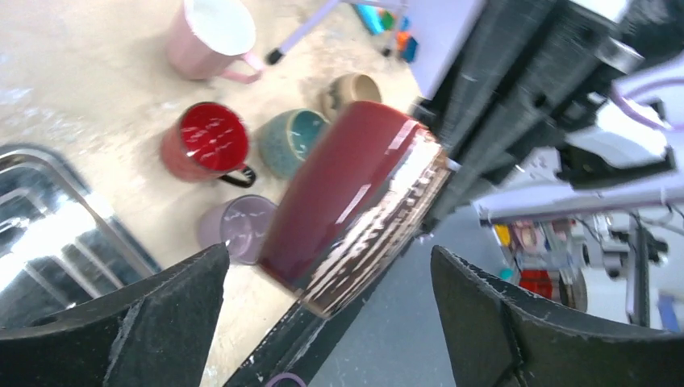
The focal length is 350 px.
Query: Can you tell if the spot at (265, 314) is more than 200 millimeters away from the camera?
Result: Yes.
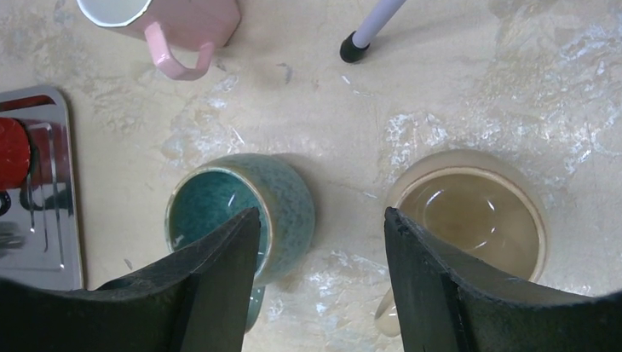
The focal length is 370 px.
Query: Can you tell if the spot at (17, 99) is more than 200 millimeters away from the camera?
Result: Yes.
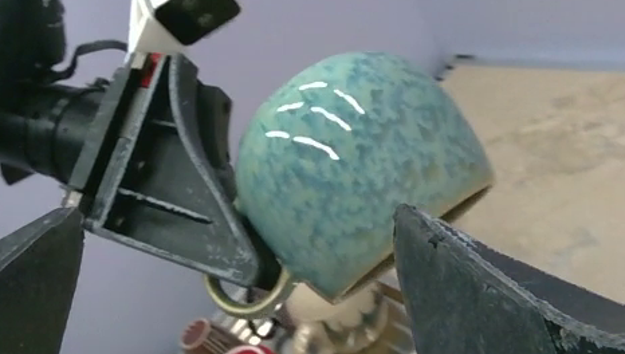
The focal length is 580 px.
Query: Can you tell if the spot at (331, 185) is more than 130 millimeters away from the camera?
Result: Yes.
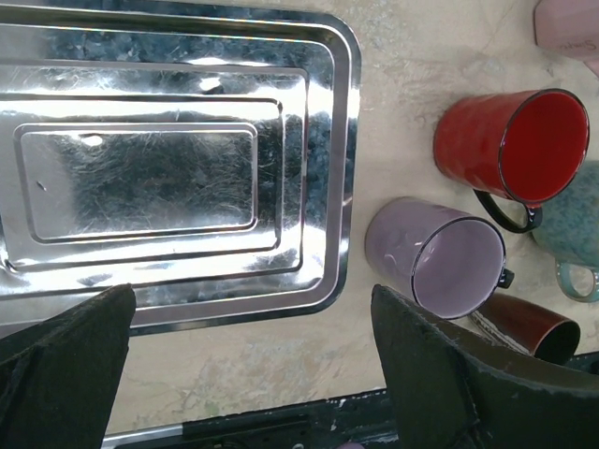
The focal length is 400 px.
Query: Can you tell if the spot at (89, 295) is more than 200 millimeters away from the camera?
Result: Yes.
